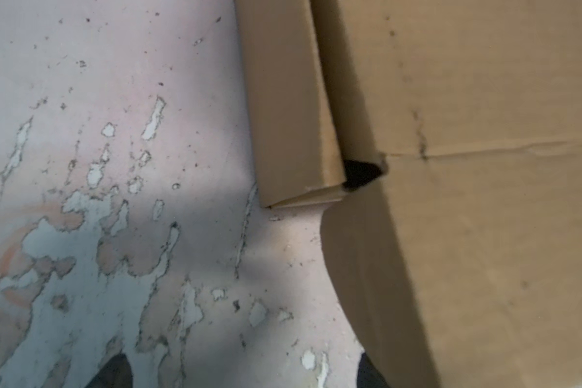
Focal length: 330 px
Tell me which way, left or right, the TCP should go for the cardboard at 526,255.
For the cardboard at 526,255, it's right.
